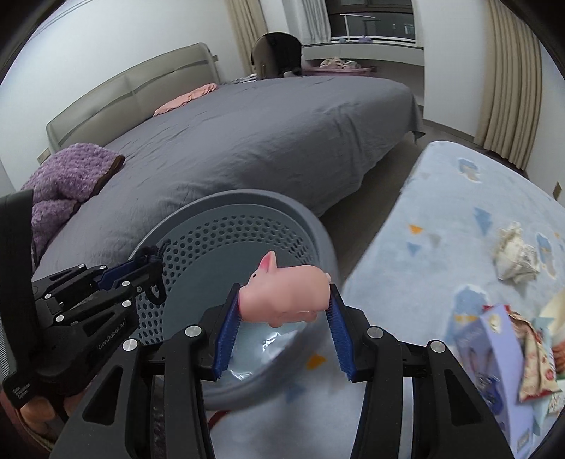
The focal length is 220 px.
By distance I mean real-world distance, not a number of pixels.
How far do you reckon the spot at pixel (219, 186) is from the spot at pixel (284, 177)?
Roughly 14.9 centimetres in a straight line.
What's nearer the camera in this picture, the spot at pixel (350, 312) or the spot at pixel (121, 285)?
That would be the spot at pixel (350, 312).
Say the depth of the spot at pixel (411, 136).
126.3 centimetres, roughly.
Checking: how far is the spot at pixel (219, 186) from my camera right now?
Depth: 37.0 centimetres.
